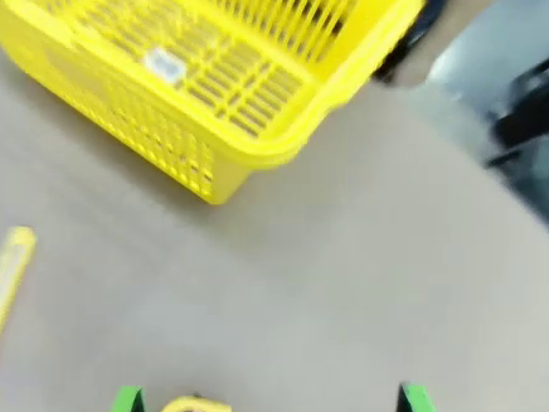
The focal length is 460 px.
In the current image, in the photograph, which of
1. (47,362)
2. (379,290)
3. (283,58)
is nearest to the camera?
(47,362)

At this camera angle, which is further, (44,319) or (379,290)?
(379,290)

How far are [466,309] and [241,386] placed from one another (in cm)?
25.1

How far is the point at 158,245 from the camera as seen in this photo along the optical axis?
1.311 ft

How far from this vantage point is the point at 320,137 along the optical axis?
1.552 ft

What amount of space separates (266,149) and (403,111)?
329 millimetres

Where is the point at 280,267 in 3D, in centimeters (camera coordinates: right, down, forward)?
(0.5, 5.6, 41.8)

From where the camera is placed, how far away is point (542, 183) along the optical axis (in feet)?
3.933

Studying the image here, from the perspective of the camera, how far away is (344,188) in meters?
0.461

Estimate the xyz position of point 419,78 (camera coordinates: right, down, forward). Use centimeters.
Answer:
(25.2, -22.5, 75.5)

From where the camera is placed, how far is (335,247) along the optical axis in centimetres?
43.7

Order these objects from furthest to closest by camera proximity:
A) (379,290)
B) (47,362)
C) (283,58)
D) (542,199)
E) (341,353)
(542,199) > (283,58) > (379,290) > (341,353) > (47,362)

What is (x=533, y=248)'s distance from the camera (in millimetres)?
499

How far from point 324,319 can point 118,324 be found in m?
0.185

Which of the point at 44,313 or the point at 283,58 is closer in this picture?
the point at 44,313

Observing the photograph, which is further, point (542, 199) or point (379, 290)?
point (542, 199)

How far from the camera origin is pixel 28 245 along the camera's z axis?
36.3cm

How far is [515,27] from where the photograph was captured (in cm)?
212.5

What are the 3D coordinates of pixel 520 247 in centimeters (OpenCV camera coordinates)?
(29.5, 4.3, 49.4)

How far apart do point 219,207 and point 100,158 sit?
124mm

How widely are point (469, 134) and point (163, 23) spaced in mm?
1572

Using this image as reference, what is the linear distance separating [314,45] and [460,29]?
0.343 m

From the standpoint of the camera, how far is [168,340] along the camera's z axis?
37.4cm
